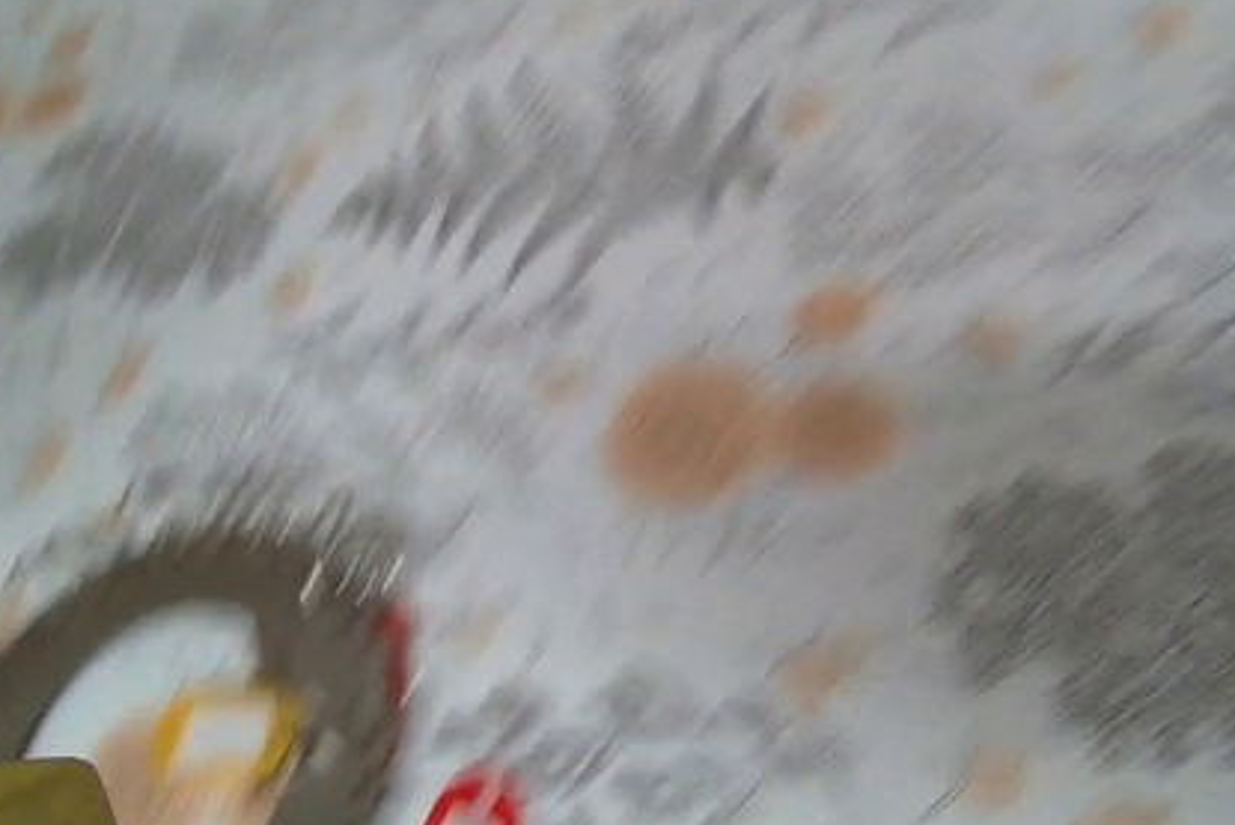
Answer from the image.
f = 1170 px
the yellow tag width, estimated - 26 mm
